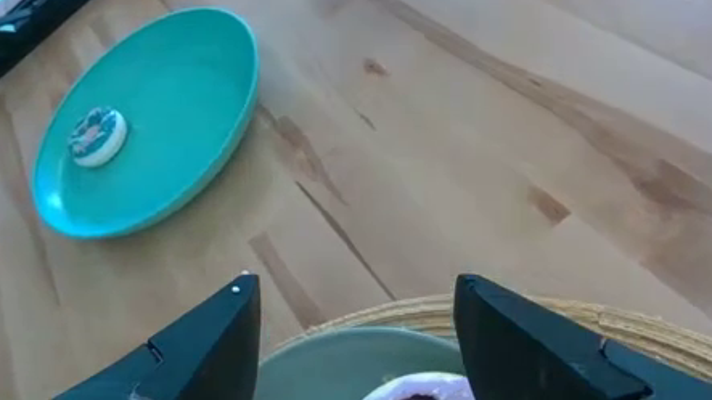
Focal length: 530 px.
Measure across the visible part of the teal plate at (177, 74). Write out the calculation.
True size ≈ 19.5 cm
Edges: (49, 225), (249, 25)
Size in the image = √((249 − 49)² + (225 − 25)²) = 283 px
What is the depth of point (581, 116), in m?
0.257
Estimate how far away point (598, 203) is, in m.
0.233
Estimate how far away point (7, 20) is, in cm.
55.1
